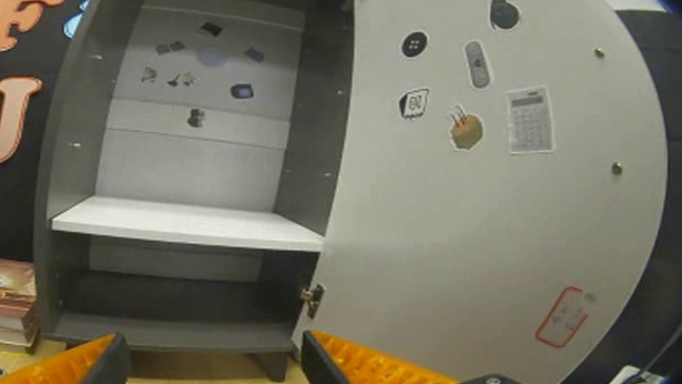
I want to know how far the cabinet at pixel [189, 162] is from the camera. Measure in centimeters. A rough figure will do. 66 cm
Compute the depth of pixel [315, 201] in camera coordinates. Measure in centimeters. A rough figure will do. 59 cm
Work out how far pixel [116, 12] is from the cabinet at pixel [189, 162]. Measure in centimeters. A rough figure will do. 37 cm
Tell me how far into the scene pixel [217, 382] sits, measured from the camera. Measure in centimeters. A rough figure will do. 53 cm
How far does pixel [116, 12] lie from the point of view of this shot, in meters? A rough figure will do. 0.40 m
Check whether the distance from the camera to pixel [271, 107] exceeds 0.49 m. yep
